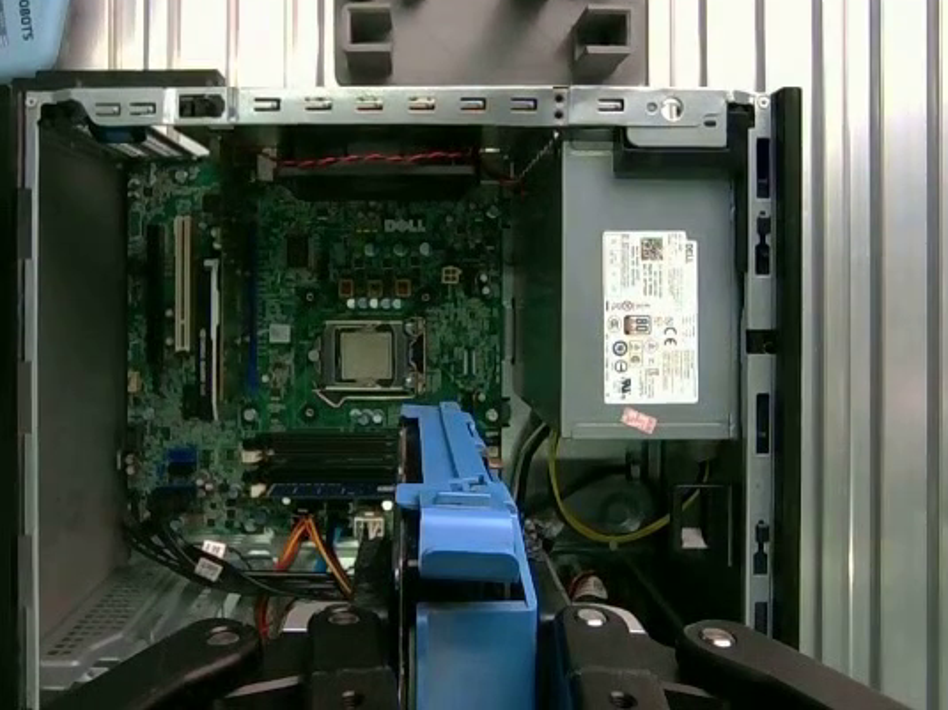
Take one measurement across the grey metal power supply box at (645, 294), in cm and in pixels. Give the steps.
True span ≈ 13.2 cm
Edges: (645, 138), (645, 436)
Apparent span = 436 - 138 = 298 px
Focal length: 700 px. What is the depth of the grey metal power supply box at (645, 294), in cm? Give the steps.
Depth = focal length · true span / apparent span = 700 · 13.2 / 298 = 31.0 cm
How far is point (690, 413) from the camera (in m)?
0.313
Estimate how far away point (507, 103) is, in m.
0.300
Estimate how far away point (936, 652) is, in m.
0.473
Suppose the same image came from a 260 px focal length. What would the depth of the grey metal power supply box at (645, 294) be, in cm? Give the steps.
Depth = focal length · true span / apparent span = 260 · 13.2 / 298 = 11.5 cm
